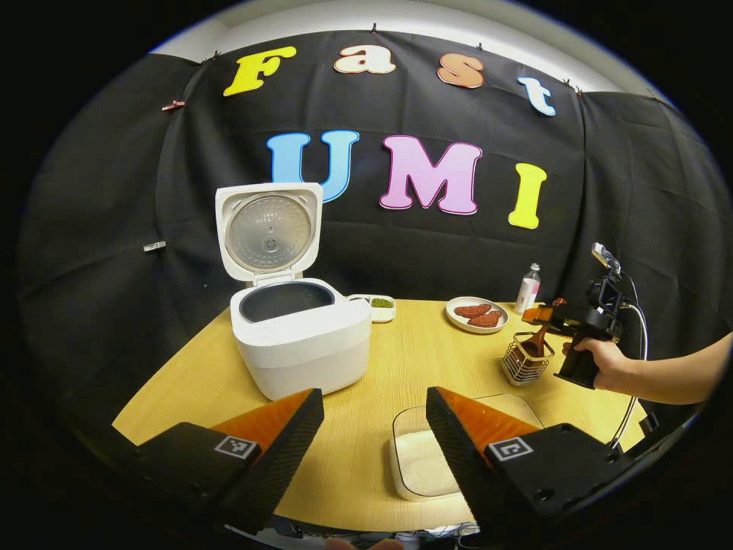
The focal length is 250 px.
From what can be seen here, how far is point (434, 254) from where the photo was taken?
83.6 centimetres

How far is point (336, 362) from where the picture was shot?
0.352m

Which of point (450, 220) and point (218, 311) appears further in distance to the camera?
point (218, 311)

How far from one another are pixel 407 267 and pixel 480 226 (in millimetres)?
318

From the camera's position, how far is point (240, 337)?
298mm

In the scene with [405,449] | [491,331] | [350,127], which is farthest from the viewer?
[350,127]

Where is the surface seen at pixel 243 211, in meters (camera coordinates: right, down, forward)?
(-0.251, -0.148, 0.438)

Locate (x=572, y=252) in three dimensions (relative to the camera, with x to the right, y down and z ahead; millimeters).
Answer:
(914, -122, 799)

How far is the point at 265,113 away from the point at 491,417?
1022 millimetres

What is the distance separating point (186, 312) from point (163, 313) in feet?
0.386

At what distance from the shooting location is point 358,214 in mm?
796

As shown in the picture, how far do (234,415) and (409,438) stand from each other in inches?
11.56

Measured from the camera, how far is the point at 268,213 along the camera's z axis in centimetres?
47.2

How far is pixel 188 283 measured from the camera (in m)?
0.845

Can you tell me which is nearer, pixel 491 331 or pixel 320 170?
pixel 491 331

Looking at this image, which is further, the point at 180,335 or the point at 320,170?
the point at 180,335

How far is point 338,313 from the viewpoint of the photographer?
0.369 metres

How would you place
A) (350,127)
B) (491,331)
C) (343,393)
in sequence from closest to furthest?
(343,393) < (491,331) < (350,127)

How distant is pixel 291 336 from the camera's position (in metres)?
0.312

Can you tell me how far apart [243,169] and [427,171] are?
64.8 centimetres

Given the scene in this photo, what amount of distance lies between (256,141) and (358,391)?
91.3 centimetres

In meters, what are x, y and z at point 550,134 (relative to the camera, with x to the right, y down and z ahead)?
(0.738, -0.657, 0.613)

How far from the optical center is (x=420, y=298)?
895 millimetres
